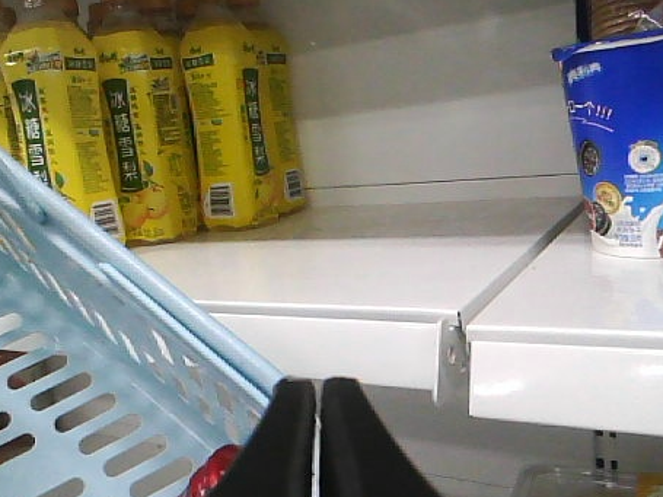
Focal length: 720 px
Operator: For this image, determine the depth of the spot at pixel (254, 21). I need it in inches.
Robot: It's 27.3 in away.
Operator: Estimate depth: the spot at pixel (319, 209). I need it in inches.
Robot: Close to 28.3 in.
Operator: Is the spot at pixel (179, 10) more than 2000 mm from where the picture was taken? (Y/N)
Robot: N
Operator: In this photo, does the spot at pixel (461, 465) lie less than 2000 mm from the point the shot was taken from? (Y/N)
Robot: Y
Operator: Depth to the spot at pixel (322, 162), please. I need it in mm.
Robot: The spot at pixel (322, 162) sits about 723 mm away.
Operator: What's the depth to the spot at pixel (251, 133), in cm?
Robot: 63.2 cm or so.
